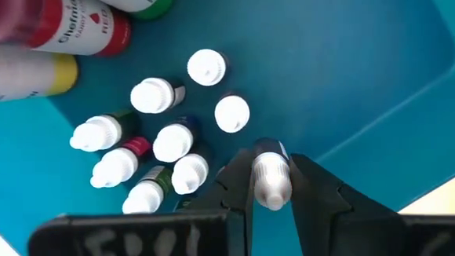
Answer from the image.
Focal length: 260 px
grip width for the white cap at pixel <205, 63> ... 0.019 meters
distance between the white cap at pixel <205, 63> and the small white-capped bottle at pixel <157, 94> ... 0.028 meters
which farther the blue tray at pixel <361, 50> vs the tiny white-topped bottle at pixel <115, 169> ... The blue tray
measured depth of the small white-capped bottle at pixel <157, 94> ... 0.122 meters
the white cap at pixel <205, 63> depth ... 0.120 meters
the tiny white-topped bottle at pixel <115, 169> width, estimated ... 0.017 meters
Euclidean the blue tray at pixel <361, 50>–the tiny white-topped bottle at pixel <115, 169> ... 0.156 meters
